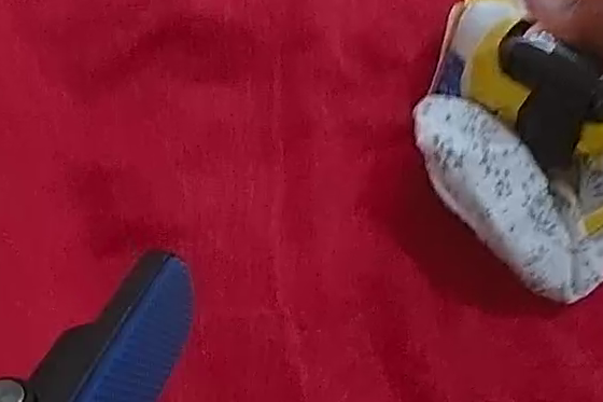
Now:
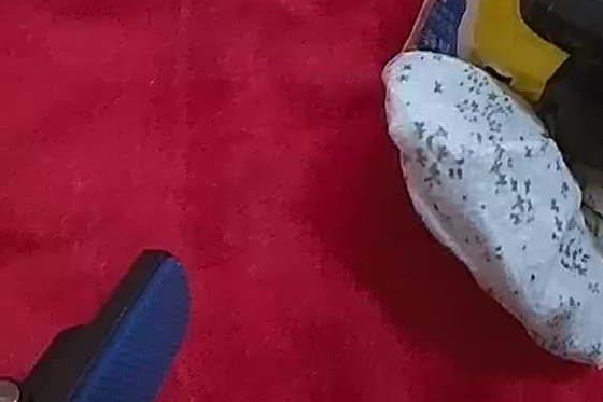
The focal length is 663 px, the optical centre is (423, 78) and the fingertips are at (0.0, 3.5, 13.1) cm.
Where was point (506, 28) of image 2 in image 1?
[491, 77]
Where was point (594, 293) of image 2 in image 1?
[559, 247]
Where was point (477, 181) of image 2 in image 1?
[472, 169]
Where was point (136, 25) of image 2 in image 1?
[243, 87]
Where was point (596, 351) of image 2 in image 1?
[563, 288]
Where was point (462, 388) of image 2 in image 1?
[473, 316]
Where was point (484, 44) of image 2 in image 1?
[477, 88]
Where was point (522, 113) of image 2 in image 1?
[505, 132]
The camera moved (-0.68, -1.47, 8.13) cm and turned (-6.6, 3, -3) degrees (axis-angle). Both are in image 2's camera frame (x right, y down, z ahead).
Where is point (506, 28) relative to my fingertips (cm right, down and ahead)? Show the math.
In image 1: (491, 77)
Lens distortion: small
Corrected for the turn = (491, 77) rotated by (6.6, -3, 3) degrees = (458, 3)
Parallax in x = 458 - 506 = -48 px
Pixels from centre = 458 - 423 = 35 px
Depth = (focal length · move right - pixels from centre · move ahead) / parallax = (663 · (-0.68) - 35 · 8.13) / (-48) = (-450.84 - 284.55) / (-48) = -735.39 / (-48) = 15.3 cm
Right of the camera = (x - centre x) · depth / focal length = (506 - 423) · 15.3 / 663 = 1.9 cm
Down from the camera = (y - centre y) · depth / focal length = (28 - 78) · 15.3 / 663 = -1.2 cm
From the fingertips = (right, down, depth) - fingertips = (1.9, -1.2, 15.3) - (0.0, 3.5, 13.1) = (1.9, -4.7, 2.2) cm
Between the fingers? no
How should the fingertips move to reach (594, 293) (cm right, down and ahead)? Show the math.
In image 1: (559, 247)
Lens distortion: significant, but it mostly cancels in the depth
Corrected for the turn = (559, 247) rotated by (6.6, -3, 3) degrees = (514, 172)
Parallax in y = 172 - 293 = -121 px
Pixels from centre = 172 - 78 = 94 px
Depth = (focal length · move down - pixels from centre · move ahead) / parallax = (663 · (-1.47) - 94 · 8.13) / (-121) = (-974.61 - 764.22) / (-121) = -1738.83 / (-121) = 14.4 cm
Right of the camera ≈ 4.0 cm
Down from the camera ≈ 5.0 cm
From the fingertips = (right, down, depth) - fingertips = (4.0, 5.0, 14.4) - (0.0, 3.5, 13.1) = (4.0, 1.5, 1.3) cm
Between the fingers? maybe
